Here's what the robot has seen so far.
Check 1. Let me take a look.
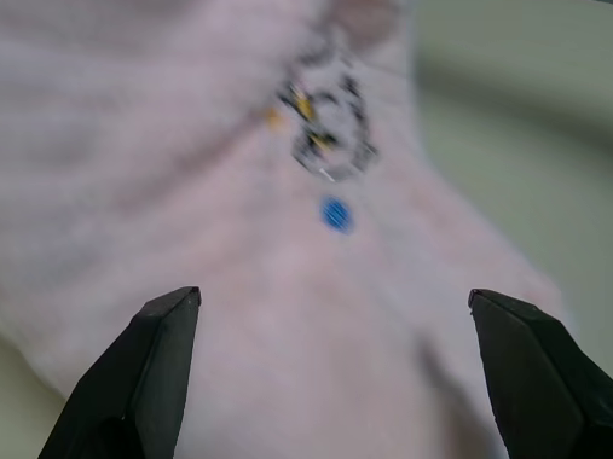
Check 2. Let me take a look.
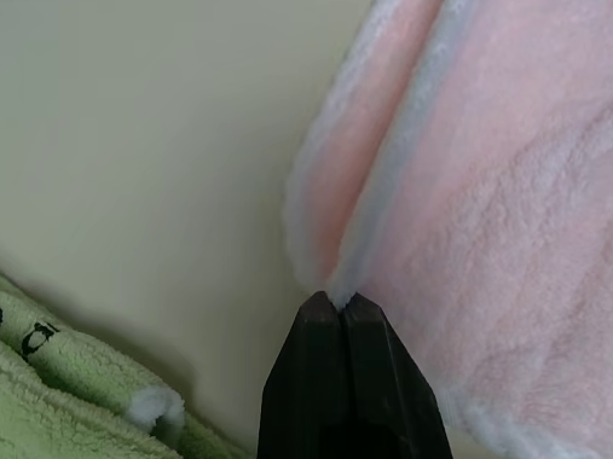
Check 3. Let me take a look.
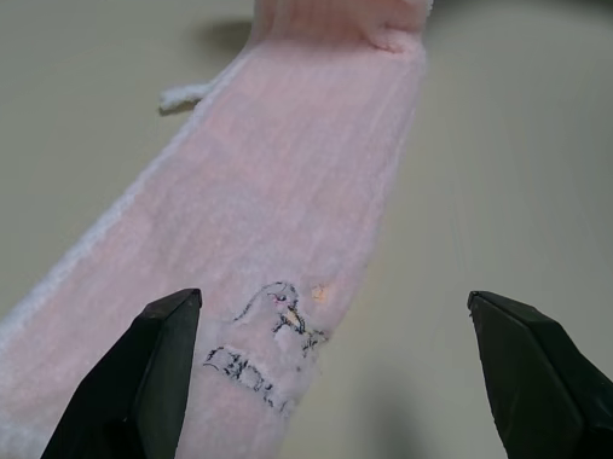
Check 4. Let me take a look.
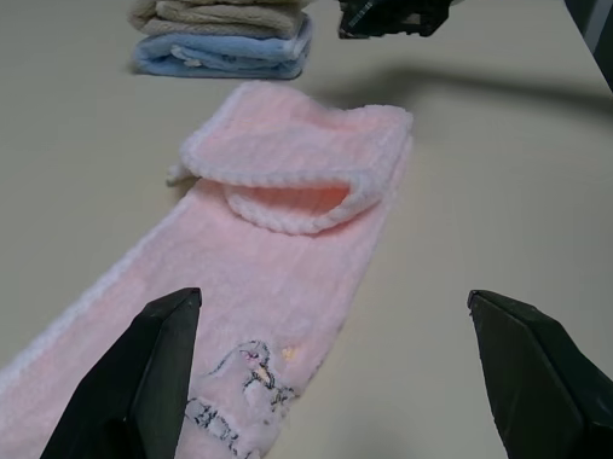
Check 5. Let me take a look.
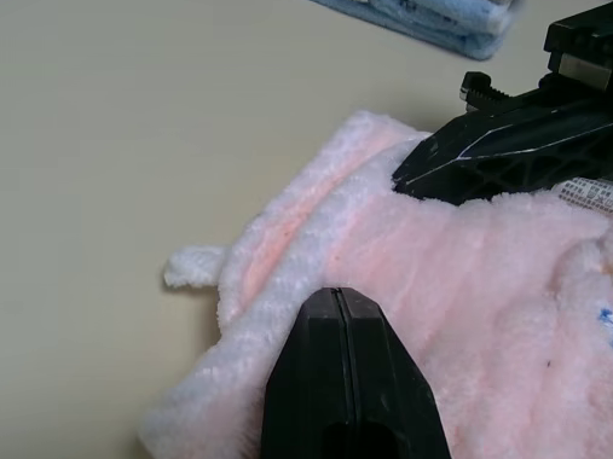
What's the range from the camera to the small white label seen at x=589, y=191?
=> about 173 millimetres
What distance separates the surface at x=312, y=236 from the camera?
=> about 129 millimetres
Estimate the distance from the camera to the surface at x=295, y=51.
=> about 305 millimetres
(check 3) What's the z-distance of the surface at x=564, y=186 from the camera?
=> about 255 millimetres
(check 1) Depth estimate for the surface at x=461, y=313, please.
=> about 189 millimetres
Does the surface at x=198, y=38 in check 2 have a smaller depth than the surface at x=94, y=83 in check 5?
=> yes
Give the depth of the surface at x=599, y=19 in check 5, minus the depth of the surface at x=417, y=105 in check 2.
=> 50 millimetres
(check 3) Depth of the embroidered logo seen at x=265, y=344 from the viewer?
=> about 169 millimetres
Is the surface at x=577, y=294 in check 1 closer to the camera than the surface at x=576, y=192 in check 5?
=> no
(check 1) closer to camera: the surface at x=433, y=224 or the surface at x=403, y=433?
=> the surface at x=403, y=433
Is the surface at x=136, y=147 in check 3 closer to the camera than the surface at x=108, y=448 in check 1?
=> no
